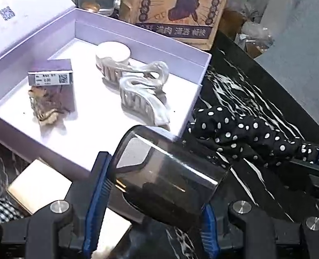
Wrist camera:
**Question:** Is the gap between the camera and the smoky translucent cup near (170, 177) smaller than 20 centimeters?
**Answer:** yep

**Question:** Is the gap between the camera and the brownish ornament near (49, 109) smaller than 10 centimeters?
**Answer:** nope

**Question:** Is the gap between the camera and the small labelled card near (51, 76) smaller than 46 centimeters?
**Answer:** yep

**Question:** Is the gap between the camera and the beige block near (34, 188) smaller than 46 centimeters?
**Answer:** yep

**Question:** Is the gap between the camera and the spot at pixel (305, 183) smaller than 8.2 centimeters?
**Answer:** nope

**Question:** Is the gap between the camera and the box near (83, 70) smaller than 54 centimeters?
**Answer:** yep

